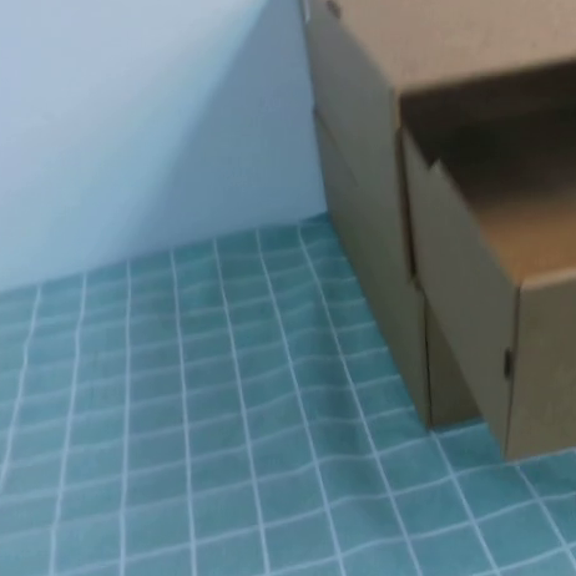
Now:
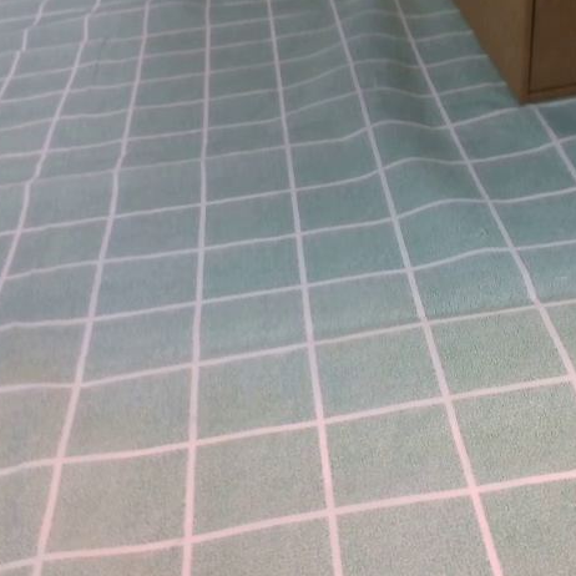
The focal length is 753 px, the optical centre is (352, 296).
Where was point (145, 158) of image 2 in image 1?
[143, 495]
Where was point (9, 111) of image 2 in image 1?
[24, 441]
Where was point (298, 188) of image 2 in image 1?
[265, 525]
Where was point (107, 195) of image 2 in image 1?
[117, 537]
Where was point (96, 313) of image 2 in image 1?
out of view
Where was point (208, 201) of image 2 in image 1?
[197, 541]
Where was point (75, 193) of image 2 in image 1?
[91, 536]
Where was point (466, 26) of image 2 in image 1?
[383, 342]
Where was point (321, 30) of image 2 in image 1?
[271, 346]
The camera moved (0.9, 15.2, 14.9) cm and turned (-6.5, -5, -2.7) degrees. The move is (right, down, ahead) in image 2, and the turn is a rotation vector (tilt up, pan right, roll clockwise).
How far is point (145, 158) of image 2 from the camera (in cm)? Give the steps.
Match in image 1: (143, 495)
Lens distortion: small
Without the rotation = (143, 495) rotated by (6.5, 5, 2.7) degrees = (209, 395)
Parallax in y = 395 - 158 = 237 px
Pixels from centre = 395 - 296 = 99 px
Depth = (focal length · move down - pixels from centre · move ahead) / parallax = (753 · 15.2 - 99 · 14.9) / 237 = (11445.6 - 1475.1) / 237 = 9970.5 / 237 = 42.1 cm
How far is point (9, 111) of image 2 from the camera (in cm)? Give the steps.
Match in image 1: (24, 441)
Lens distortion: small
Without the rotation = (24, 441) rotated by (6.5, 5, 2.7) degrees = (99, 337)
Parallax in y = 337 - 111 = 226 px
Pixels from centre = 337 - 296 = 41 px
Depth = (focal length · move down - pixels from centre · move ahead) / parallax = (753 · 15.2 - 41 · 14.9) / 226 = (11445.6 - 610.9) / 226 = 10834.7 / 226 = 47.9 cm
